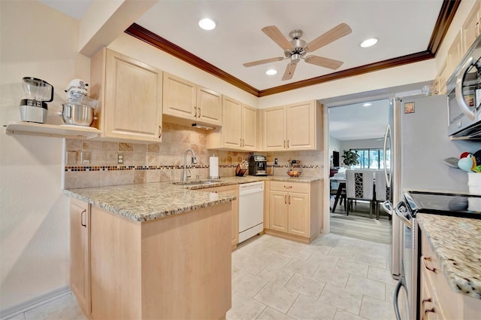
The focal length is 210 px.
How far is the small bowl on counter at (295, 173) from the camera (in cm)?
360.5
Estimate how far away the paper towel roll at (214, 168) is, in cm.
304.3
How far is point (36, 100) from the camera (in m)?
1.55
